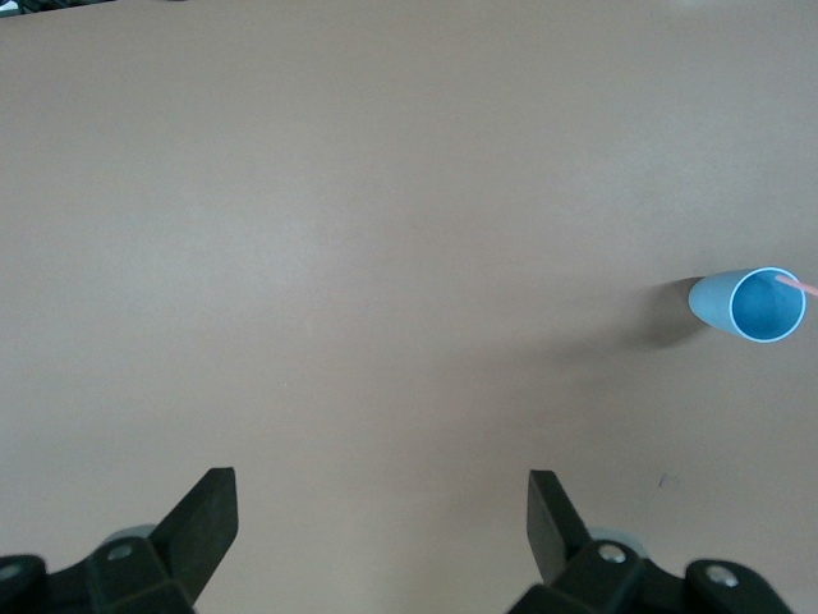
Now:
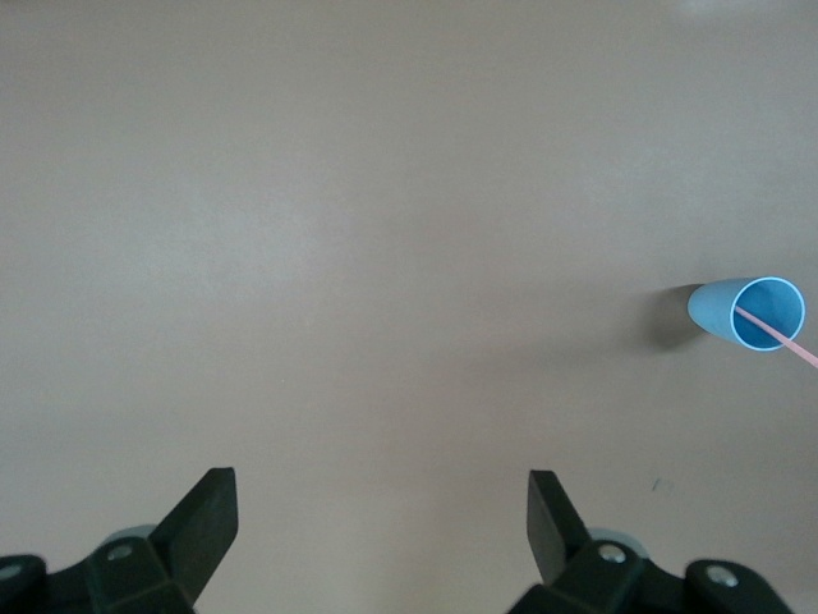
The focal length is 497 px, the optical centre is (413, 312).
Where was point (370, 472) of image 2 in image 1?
[373, 474]
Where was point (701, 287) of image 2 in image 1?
[701, 280]
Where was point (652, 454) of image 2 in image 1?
[657, 450]
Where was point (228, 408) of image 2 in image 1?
[231, 413]
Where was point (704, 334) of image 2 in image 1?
[706, 327]
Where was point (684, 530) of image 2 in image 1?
[692, 526]
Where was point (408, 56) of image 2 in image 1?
[400, 60]
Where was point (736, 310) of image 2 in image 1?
[736, 302]
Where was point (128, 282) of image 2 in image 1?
[131, 290]
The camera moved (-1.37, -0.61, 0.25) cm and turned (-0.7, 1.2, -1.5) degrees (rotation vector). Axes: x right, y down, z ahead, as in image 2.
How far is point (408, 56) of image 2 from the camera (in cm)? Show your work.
Match in image 1: (400, 60)
Lens distortion: small
Corrected for the turn = (400, 60) rotated by (0.7, -1.2, 1.5) degrees = (396, 52)
Disparity in x = 396 - 408 = -12 px
Pixels from centre = 396 - 413 = -17 px
Depth = (focal length * move right - pixels from centre * move ahead) / disparity = (497 * (-1.37) - (-17) * 0.25) / (-12) = (-680.89 - (-4.25)) / (-12) = -676.64 / (-12) = 56.4 cm
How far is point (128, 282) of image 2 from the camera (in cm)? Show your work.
Match in image 1: (131, 290)
Lens distortion: small
Corrected for the turn = (131, 290) rotated by (0.7, -1.2, 1.5) degrees = (118, 276)
Disparity in x = 118 - 128 = -10 px
Pixels from centre = 118 - 413 = -295 px
Depth = (focal length * move right - pixels from centre * move ahead) / disparity = (497 * (-1.37) - (-295) * 0.25) / (-10) = (-680.89 - (-73.75)) / (-10) = -607.14 / (-10) = 60.7 cm
